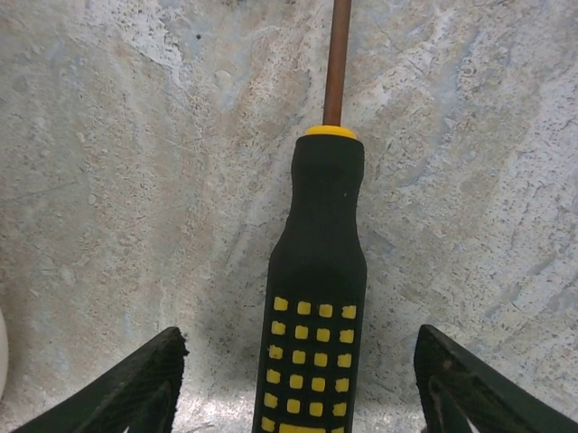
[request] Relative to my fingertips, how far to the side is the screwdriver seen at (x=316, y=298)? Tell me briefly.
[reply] Should be 4 mm right.
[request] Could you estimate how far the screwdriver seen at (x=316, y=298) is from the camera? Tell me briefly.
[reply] 81 mm from the camera.
